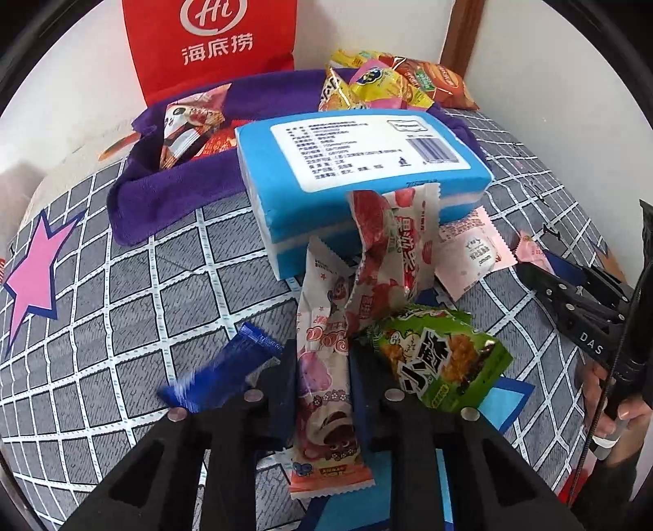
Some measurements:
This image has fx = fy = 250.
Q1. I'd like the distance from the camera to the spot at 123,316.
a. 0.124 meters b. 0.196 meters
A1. a

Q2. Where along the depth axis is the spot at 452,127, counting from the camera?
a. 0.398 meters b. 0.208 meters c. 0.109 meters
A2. b

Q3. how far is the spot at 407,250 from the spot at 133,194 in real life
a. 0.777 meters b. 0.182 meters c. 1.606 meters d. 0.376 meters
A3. b

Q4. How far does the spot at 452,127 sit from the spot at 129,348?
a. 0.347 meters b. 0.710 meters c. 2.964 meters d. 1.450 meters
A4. a

